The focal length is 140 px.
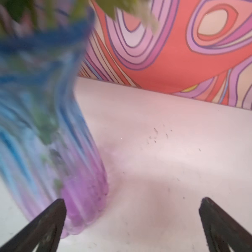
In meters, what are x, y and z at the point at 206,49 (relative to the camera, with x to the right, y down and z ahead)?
(0.220, -0.194, 0.371)

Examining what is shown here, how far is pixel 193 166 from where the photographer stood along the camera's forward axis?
0.27m

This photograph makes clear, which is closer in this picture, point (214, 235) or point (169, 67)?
point (214, 235)

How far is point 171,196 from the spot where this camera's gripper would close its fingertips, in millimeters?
163

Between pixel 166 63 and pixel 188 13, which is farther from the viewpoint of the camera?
pixel 166 63

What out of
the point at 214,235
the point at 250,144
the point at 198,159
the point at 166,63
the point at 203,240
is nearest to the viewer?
the point at 214,235

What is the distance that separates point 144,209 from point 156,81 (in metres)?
0.36

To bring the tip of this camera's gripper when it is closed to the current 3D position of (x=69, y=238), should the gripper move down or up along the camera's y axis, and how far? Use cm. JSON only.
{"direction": "down", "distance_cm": 8.8}

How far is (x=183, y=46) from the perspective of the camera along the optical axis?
38.1 cm

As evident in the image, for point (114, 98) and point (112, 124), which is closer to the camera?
point (112, 124)

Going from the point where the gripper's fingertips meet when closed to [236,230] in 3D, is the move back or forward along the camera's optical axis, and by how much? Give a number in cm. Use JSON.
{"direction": "back", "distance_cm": 3.3}

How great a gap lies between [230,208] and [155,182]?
129 mm

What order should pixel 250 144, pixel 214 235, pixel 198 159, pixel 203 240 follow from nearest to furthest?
pixel 214 235 < pixel 203 240 < pixel 198 159 < pixel 250 144

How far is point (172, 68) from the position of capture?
423 millimetres

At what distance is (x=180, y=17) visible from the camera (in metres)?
0.34

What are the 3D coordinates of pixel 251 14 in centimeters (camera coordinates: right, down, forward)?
(29.0, -23.9, 30.7)

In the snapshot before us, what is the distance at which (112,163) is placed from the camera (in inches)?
10.51

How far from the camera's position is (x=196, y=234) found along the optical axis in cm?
19.7

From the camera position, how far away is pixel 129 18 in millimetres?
374

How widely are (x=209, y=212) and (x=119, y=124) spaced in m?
0.27

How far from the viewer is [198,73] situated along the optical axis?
0.41 metres

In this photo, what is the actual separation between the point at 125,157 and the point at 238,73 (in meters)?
0.39

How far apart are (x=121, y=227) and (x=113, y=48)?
42.4 centimetres

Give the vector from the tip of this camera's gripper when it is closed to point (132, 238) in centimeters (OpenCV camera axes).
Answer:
(0.2, 9.3, 9.7)

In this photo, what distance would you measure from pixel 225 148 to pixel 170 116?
142 millimetres

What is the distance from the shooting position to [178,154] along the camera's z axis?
0.29 m

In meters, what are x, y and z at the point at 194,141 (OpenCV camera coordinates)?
(0.158, 0.033, 0.316)
